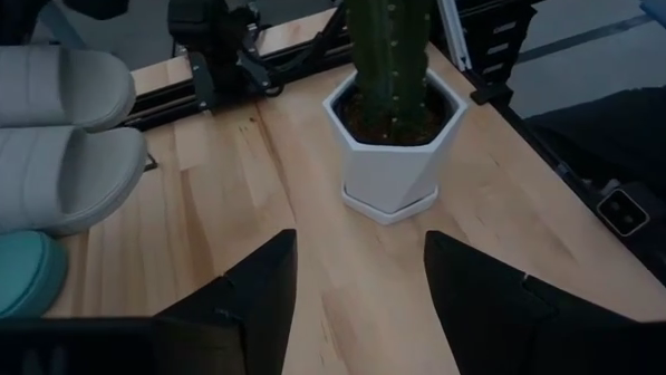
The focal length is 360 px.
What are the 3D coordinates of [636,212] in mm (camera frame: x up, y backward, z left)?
(-26, -378, -318)

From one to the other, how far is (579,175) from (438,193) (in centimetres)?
18.3

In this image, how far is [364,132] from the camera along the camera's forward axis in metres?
0.375

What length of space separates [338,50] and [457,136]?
10.76 inches

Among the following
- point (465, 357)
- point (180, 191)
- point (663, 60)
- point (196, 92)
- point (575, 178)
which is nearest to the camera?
point (465, 357)

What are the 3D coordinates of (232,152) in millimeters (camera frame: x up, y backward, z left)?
(54, -552, 154)

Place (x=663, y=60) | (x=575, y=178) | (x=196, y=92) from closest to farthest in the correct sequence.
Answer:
(x=575, y=178) → (x=196, y=92) → (x=663, y=60)

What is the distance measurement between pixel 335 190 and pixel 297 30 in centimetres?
40.0

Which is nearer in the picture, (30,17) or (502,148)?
(30,17)

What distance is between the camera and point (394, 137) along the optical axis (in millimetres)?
367

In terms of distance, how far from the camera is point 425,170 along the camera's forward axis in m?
0.363

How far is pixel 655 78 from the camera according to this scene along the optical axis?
1.569 m

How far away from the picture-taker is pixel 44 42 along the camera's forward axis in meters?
0.342

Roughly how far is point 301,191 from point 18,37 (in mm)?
338

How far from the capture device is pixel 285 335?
91mm

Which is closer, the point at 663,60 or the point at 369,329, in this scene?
the point at 369,329

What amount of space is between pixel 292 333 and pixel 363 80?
0.890 feet

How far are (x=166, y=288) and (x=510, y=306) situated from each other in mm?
447

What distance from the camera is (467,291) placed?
0.261 feet

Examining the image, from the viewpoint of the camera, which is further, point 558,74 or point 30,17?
point 558,74

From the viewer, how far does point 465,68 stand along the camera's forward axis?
23.90 inches

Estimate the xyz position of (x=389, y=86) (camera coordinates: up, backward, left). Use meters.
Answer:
(0.091, -0.326, -0.051)

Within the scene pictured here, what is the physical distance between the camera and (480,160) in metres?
0.494
